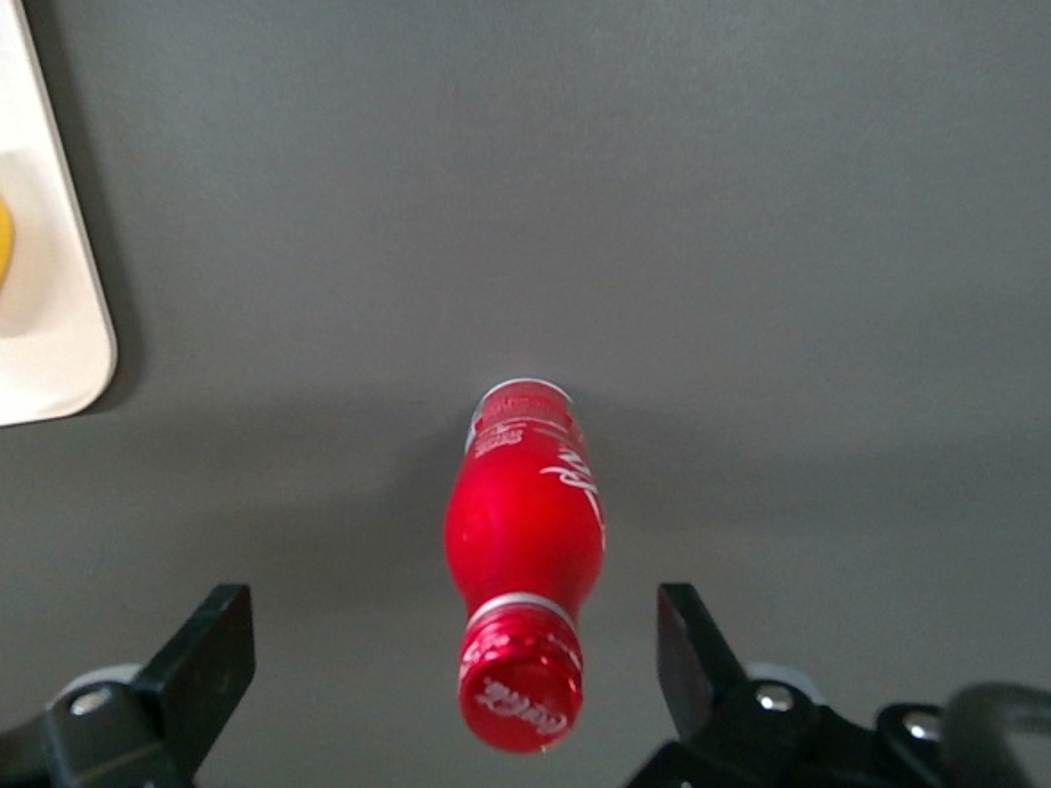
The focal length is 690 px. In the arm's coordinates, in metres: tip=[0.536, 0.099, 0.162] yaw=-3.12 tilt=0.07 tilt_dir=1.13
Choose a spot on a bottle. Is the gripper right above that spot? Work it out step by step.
Bottle: at (524, 529)
Going straight down, the gripper lands at: (456, 545)
Error right in the image ≈ 0.018 m
Error up in the image ≈ 0.007 m
Image right, in the arm's axes = (cos(yaw), sin(yaw)) = (cos(-3.12), sin(-3.12)) = (-1.000, -0.022)
Image up, in the arm's axes = (-sin(yaw), cos(yaw)) = (0.022, -1.000)
Move = error right × image right + error up × image up = 0.018 × (-1.000, -0.022) + 0.007 × (0.022, -1.000) = (-0.018, -0.007) m
New position = tip + move = (0.536, 0.099) + (-0.018, -0.007) = (0.518, 0.092) m
Distance to move = √((-0.018)² + (-0.007)²) = 0.019 m
Lined up (within 0.02 m)? 0.019 < 0.02, so yes
